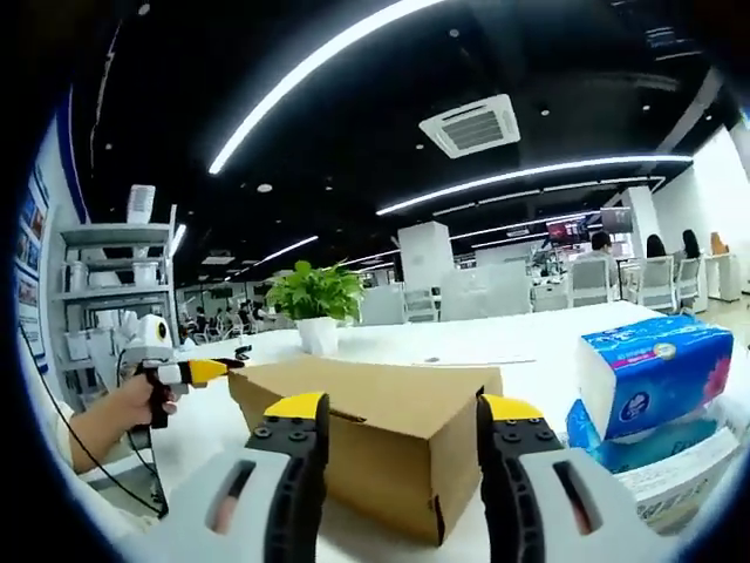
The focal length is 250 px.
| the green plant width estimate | 16.9 cm |
